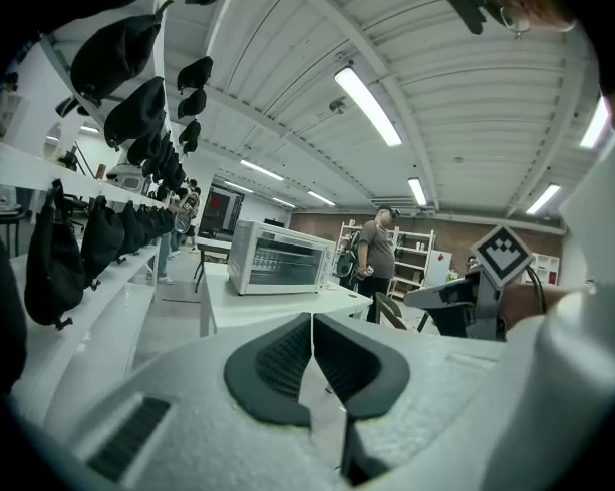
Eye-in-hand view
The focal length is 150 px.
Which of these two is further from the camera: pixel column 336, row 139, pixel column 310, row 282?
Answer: Pixel column 336, row 139
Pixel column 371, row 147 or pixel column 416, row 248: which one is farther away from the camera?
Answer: Pixel column 416, row 248
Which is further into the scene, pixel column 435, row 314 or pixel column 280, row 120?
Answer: Pixel column 280, row 120
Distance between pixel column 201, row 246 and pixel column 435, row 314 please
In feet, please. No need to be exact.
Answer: 7 feet
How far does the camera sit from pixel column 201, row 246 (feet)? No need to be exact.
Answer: 6 feet
